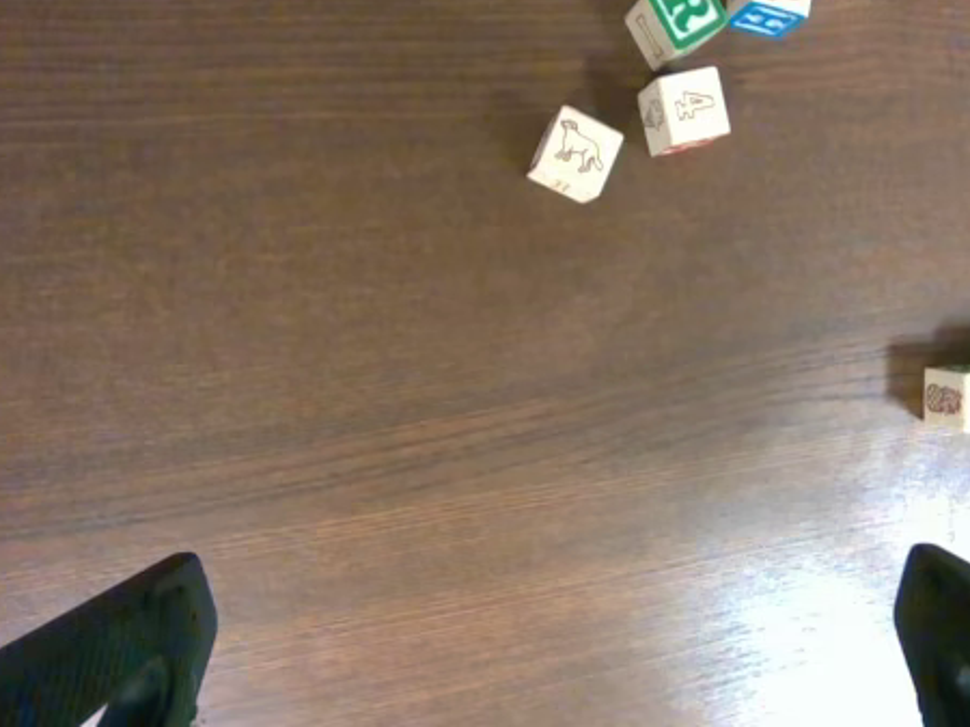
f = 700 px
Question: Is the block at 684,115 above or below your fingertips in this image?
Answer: above

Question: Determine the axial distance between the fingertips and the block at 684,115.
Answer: 254 millimeters

